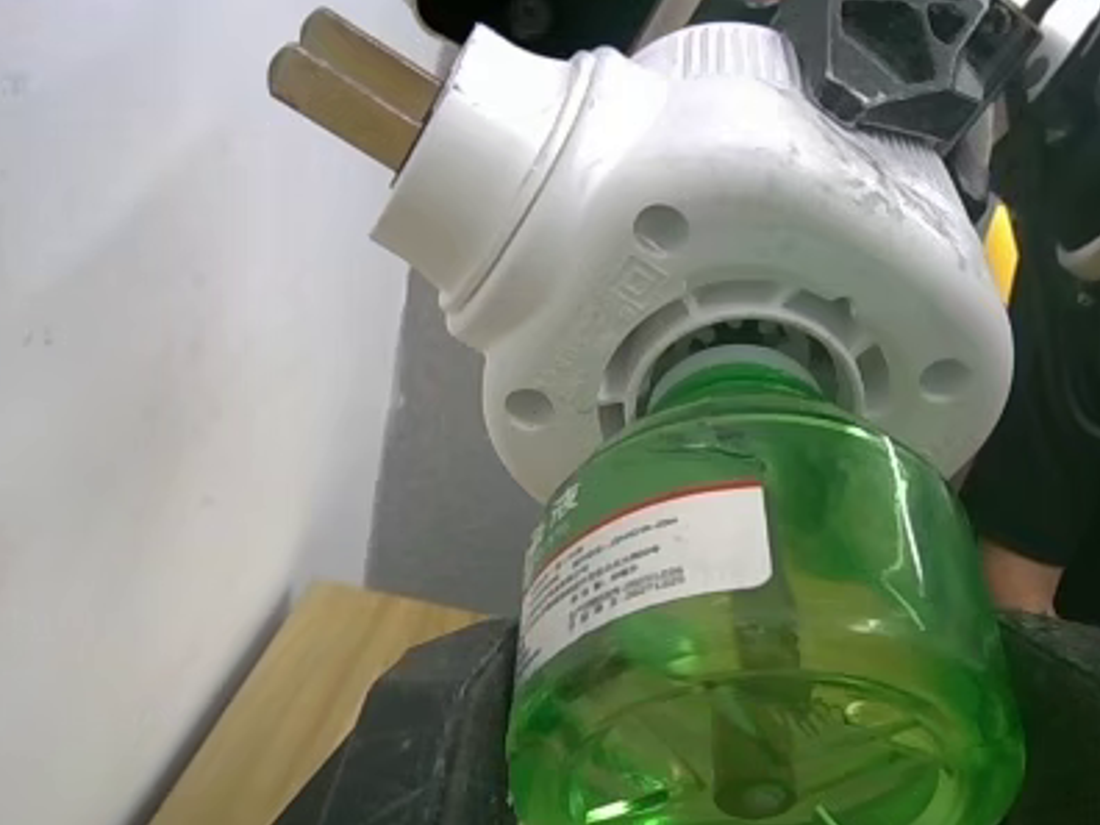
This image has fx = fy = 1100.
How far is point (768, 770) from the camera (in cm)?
8.7
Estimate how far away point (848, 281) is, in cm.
11.3
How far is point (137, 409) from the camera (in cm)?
34.4
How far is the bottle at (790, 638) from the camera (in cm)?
8.6
